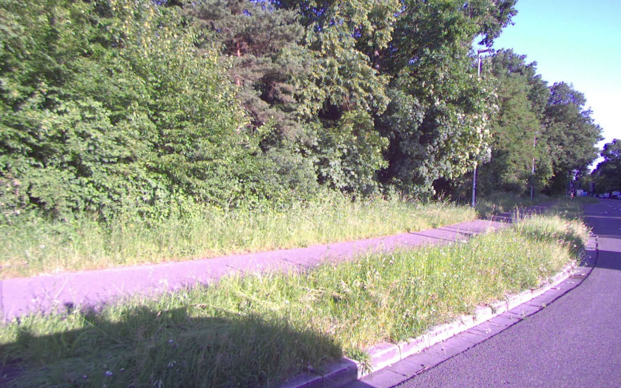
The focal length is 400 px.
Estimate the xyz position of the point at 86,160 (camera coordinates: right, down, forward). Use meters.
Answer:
(-4.14, -0.60, 7.44)

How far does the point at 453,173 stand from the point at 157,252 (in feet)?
50.3

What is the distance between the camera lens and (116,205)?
324 inches

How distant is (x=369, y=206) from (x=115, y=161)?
820 centimetres

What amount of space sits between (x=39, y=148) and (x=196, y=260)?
3.47 m

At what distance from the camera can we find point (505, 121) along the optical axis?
52.1m

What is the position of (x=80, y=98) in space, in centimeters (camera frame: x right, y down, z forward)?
(-443, -177, 777)

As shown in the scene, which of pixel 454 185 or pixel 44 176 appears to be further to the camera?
pixel 454 185

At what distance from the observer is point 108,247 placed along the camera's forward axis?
23.3ft

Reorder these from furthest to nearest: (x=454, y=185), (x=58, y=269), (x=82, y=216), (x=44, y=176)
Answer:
(x=454, y=185) → (x=82, y=216) → (x=44, y=176) → (x=58, y=269)

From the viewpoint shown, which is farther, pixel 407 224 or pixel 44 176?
pixel 407 224

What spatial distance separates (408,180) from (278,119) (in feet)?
25.3

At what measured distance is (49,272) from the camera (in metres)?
5.88

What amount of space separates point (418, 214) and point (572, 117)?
6645 cm

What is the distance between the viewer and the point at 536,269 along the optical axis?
6932 millimetres

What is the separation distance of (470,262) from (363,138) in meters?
9.19

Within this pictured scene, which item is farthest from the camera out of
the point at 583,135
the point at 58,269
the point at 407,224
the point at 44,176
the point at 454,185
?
the point at 583,135

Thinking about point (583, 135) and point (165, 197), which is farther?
point (583, 135)

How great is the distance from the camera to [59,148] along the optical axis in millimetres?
7254

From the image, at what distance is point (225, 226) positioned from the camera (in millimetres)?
9135

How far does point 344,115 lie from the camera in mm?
13863

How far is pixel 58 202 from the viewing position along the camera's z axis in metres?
6.91

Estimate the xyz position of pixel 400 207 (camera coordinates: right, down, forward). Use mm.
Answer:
(3250, 462, 14571)
